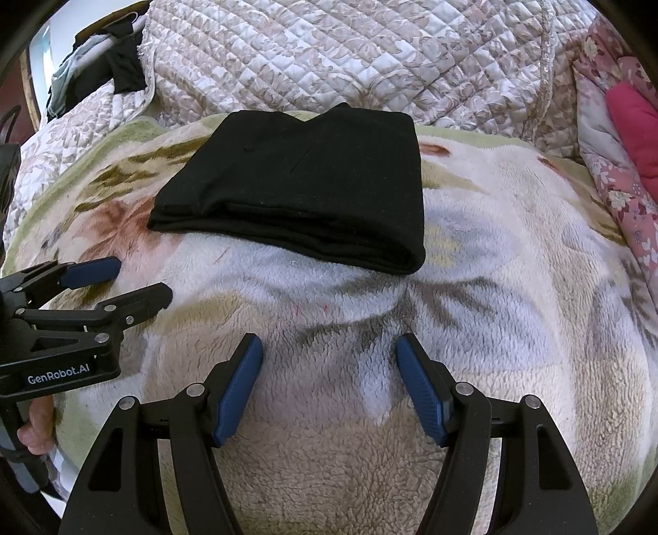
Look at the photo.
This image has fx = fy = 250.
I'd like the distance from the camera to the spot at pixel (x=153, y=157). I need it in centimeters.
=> 27
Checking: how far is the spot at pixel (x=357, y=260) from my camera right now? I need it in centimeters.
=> 14
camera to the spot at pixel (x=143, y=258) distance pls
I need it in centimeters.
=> 16
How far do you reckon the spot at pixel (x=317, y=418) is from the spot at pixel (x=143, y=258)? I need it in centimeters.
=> 17
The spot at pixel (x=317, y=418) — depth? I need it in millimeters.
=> 89
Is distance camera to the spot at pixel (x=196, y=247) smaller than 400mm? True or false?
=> true
